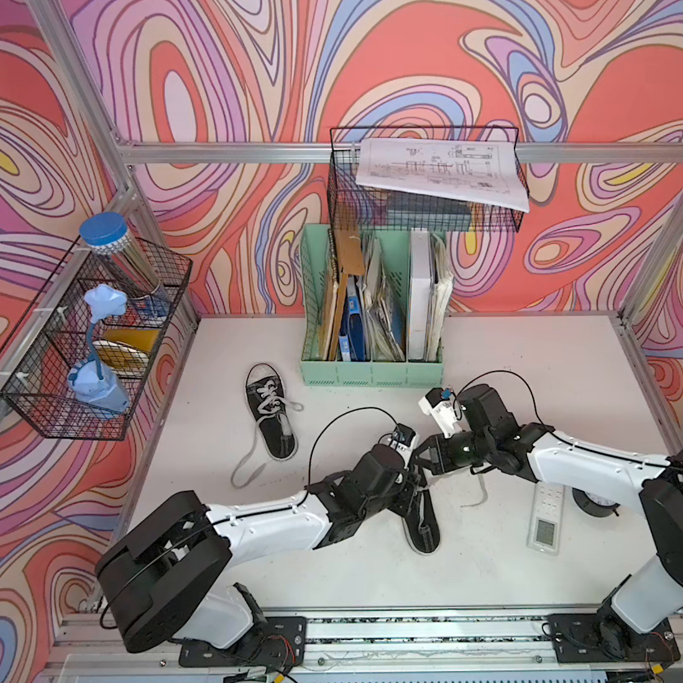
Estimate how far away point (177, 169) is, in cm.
95.2
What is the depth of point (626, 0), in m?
0.749
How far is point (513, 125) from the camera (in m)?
0.900
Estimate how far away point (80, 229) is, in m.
0.712
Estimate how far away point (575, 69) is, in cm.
82.6
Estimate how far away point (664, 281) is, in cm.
111.6
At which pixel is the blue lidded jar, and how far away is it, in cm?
(107, 235), 70.2 cm
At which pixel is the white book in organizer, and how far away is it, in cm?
(419, 266), 94.6 cm
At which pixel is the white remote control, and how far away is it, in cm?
(544, 524), 86.1 cm
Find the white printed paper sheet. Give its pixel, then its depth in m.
(489, 171), 0.851 m
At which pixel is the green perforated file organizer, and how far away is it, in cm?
(391, 247), 108.0 cm
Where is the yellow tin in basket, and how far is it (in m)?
(119, 348), 0.714 m
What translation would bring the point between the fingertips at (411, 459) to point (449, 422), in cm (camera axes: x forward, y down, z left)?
-5.4, -7.7, -6.5
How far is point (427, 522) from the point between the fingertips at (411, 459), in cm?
11.9
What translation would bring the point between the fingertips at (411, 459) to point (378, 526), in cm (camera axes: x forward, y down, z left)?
1.5, 13.1, 6.3
